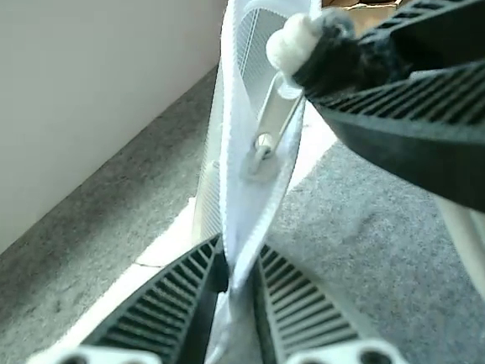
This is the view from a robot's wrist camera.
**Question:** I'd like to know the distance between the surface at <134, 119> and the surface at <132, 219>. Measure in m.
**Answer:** ~0.167m

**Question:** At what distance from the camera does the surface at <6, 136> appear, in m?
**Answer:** ~0.385m

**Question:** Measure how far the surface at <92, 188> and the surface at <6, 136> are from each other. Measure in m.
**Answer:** ~0.098m

